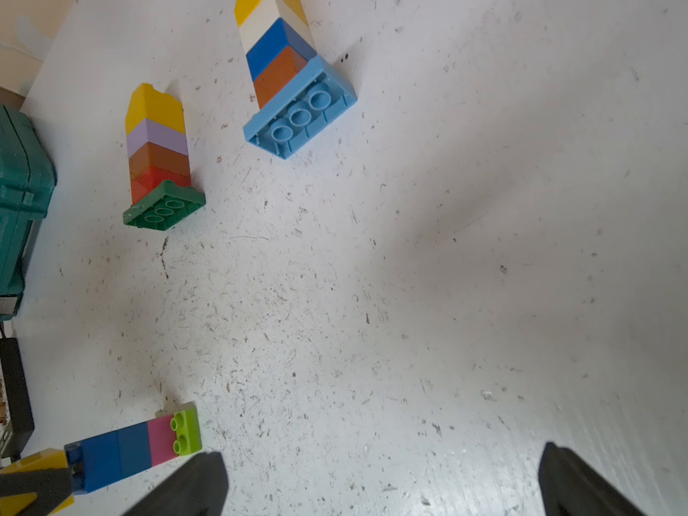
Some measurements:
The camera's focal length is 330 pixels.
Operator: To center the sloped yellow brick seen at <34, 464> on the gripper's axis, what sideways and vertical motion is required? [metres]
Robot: left: 0.211 / down: 0.093
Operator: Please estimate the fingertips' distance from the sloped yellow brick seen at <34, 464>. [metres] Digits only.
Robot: 0.241
